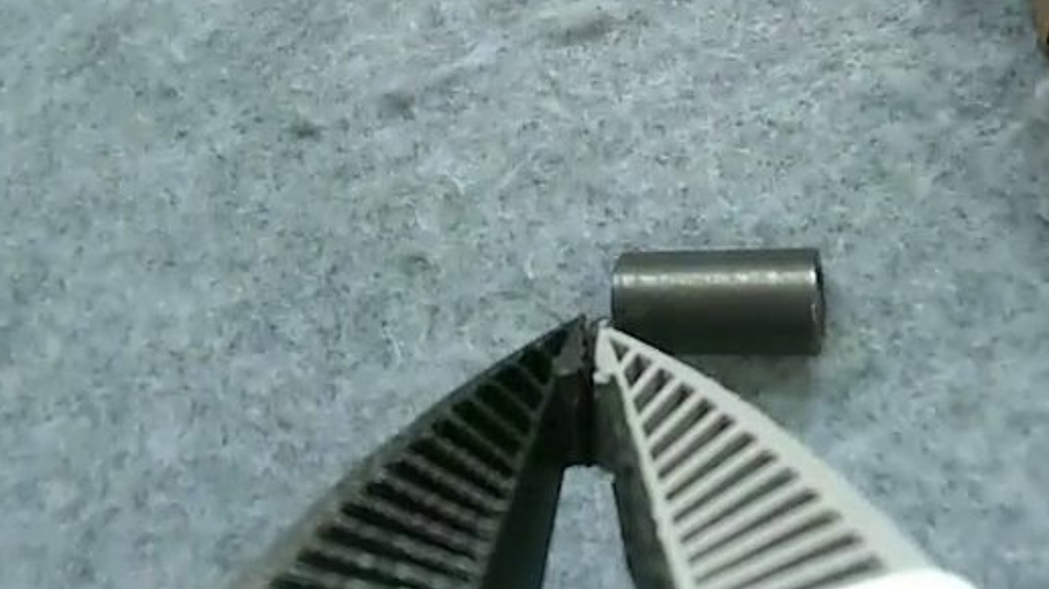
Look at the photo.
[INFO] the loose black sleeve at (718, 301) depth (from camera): 15 cm
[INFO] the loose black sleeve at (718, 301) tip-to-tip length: 3 cm
